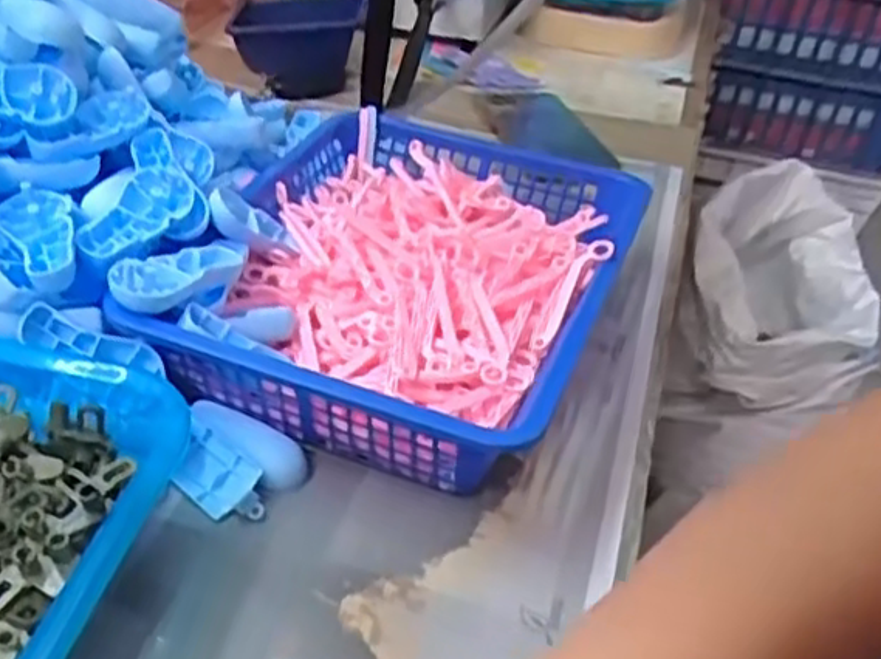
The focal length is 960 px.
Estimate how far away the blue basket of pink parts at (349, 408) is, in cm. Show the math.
Edge pixels: (103, 296), (532, 442)
Real size ≈ 25.6 cm
Size in the image = √((532 - 103)² + (442 - 296)²) = 453 px
Distance from the camera = focal length × real size / size in the image = 960 × 25.6 / 453 = 54.3 cm
